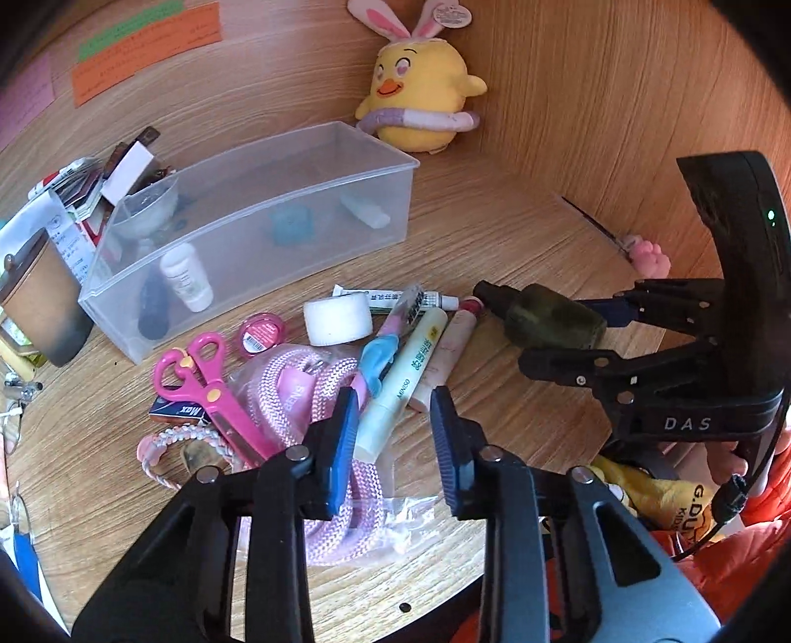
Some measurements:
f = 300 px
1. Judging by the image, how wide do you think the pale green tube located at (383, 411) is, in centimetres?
1.5 cm
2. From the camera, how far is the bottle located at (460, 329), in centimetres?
18.1 cm
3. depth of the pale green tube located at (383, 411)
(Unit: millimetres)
128 mm
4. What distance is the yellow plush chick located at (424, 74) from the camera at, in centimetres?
28.0 cm
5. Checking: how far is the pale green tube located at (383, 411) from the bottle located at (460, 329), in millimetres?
77 mm
